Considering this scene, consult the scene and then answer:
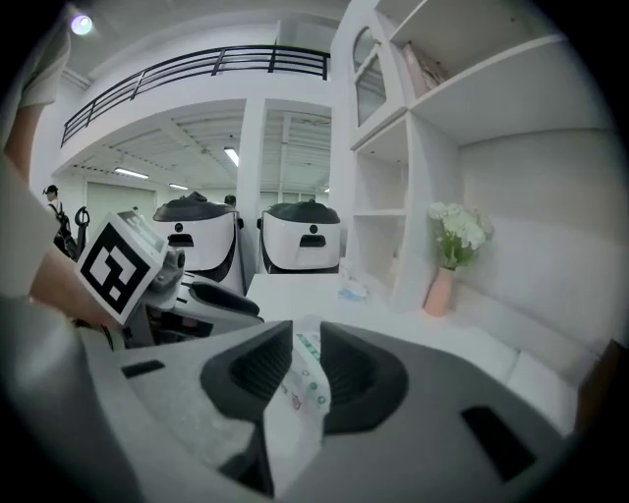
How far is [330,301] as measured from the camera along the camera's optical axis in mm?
390

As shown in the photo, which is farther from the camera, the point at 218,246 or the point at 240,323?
the point at 218,246

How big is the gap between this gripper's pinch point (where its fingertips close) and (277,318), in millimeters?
226

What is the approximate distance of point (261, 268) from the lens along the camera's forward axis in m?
0.989

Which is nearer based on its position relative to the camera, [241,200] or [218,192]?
[241,200]

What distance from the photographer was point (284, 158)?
2.971 metres

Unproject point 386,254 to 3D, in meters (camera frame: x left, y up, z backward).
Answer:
(-0.346, -0.023, -0.599)

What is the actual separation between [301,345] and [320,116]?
2.321 meters

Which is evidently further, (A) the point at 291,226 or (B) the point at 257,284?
(A) the point at 291,226

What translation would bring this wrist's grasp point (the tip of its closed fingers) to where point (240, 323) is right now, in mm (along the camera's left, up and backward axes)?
(63, -25, -32)

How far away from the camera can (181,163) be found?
108.78 inches

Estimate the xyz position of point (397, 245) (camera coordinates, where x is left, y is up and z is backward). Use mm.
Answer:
(-401, 21, -599)

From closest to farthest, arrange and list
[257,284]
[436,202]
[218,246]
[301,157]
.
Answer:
[436,202] < [257,284] < [218,246] < [301,157]

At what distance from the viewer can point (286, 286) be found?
0.464m

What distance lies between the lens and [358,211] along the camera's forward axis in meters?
0.508

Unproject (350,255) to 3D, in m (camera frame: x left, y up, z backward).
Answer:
(-0.167, -0.024, -0.562)

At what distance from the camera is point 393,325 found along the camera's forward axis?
0.929 ft

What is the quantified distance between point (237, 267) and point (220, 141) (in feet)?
9.070

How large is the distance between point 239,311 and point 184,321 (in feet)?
0.197

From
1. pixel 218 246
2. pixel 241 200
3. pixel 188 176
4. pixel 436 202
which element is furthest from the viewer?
pixel 188 176

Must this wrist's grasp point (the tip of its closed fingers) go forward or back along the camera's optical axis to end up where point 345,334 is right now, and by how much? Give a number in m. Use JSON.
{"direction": "back", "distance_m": 0.019}

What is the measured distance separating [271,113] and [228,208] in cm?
176.6

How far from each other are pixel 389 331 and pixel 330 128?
2.755 meters

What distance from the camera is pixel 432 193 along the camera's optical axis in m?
0.278

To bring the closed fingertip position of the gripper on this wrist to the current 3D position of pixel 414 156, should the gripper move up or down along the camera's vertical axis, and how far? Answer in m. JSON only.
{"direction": "up", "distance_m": 0.258}

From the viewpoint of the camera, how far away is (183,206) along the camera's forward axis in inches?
26.40

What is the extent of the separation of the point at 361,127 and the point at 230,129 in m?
2.630
